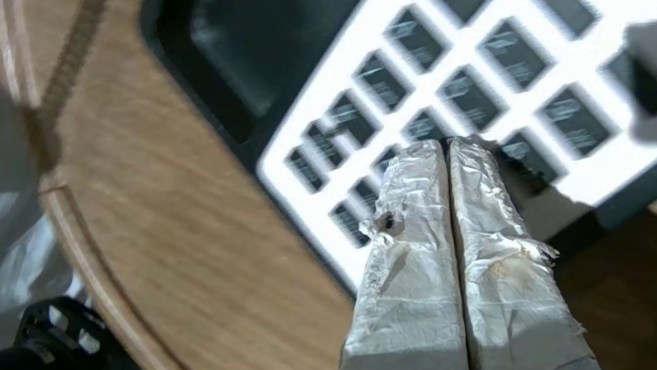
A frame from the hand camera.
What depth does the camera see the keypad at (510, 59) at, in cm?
10.6 cm
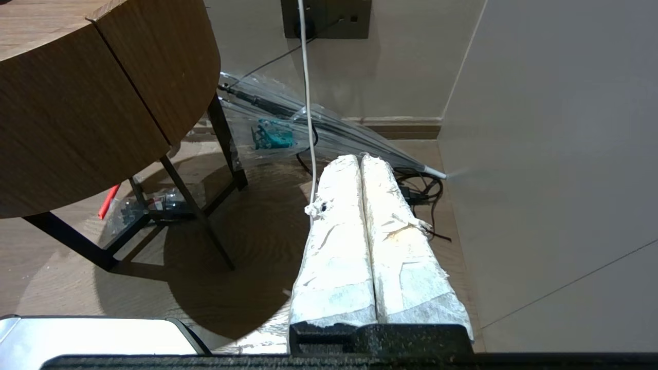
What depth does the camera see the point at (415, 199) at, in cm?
86.4 cm
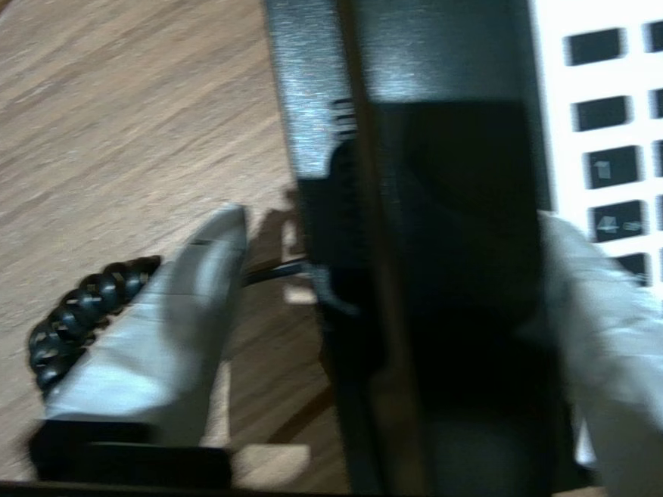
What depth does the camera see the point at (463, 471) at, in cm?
9.4 cm
